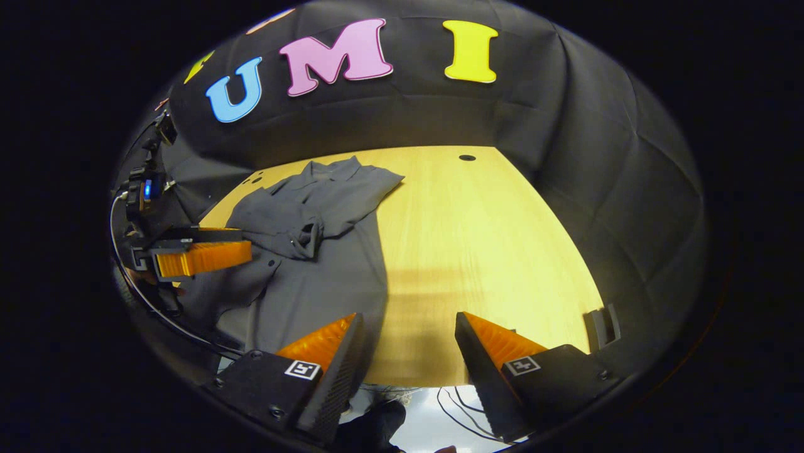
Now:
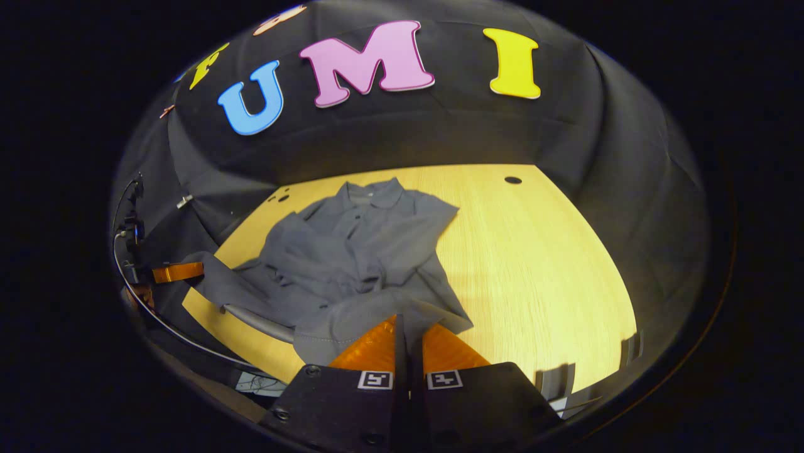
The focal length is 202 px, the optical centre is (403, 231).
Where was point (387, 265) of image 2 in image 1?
[326, 219]
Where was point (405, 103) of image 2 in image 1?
[366, 90]
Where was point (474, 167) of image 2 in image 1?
[432, 148]
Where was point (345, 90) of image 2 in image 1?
[314, 81]
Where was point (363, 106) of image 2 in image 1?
[329, 94]
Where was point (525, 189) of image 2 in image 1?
[478, 165]
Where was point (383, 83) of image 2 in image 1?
[347, 73]
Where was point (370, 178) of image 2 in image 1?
[334, 159]
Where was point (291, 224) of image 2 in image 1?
[257, 197]
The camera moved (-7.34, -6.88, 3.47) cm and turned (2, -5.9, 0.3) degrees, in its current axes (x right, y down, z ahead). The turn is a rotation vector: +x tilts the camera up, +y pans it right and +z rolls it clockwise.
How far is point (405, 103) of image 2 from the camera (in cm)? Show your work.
Same point in image 1: (366, 90)
Lens distortion: too large to triangulate
Depth by eye ~ 46.9 cm
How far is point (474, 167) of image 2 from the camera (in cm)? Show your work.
Same point in image 1: (432, 148)
Lens distortion: too large to triangulate
Depth by eye ~ 63.8 cm
